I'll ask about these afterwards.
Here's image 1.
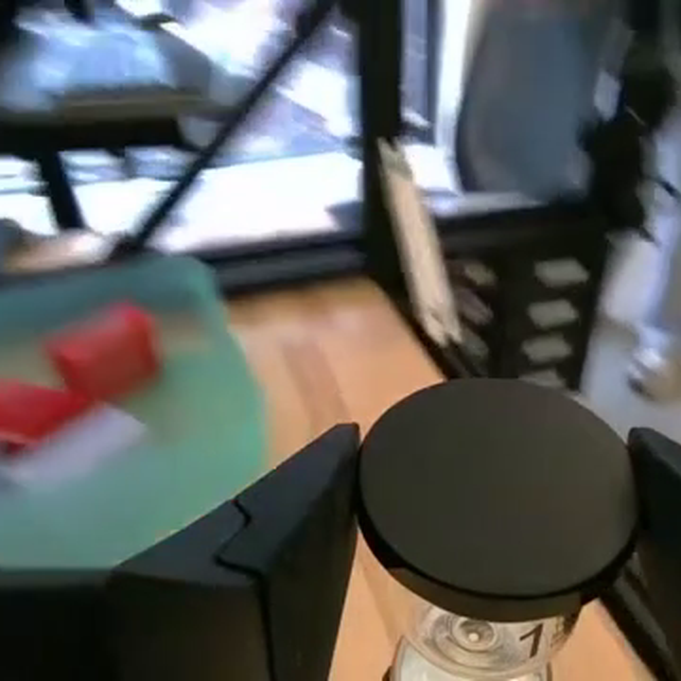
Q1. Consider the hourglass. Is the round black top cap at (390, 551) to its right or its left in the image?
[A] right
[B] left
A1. B

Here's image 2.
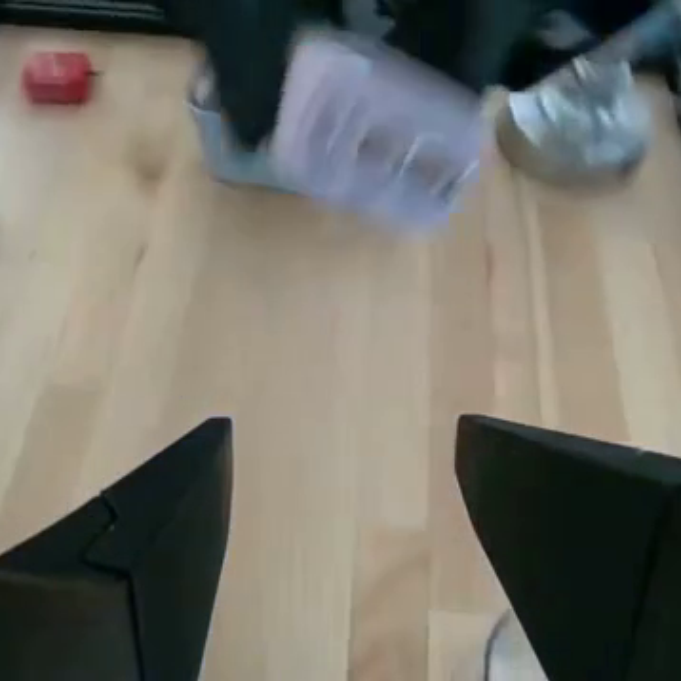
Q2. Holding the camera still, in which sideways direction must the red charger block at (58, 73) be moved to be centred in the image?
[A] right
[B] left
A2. A

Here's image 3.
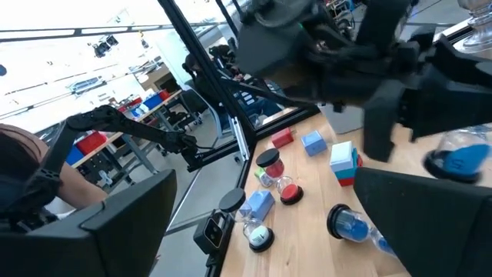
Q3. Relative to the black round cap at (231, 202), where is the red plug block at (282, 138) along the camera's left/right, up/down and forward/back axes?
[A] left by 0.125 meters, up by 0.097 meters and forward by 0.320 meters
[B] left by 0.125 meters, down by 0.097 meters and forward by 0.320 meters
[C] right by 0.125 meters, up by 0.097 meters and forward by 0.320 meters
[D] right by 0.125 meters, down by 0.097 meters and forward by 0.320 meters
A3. C

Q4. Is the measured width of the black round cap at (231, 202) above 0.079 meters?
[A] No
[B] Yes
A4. A

